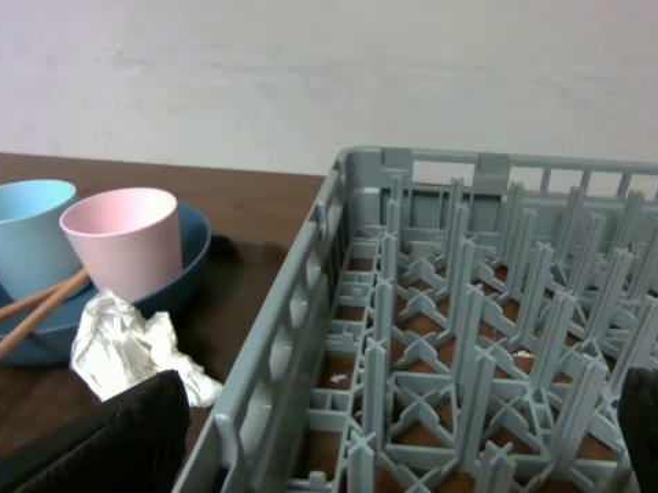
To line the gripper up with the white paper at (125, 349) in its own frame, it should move 16.6 cm to the left and 10.1 cm down.
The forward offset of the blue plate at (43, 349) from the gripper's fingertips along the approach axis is 15.4 cm.
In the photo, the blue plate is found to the left of the gripper.
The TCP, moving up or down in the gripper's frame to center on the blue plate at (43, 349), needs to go 10.7 cm down.
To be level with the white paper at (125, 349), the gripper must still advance 14.8 cm.
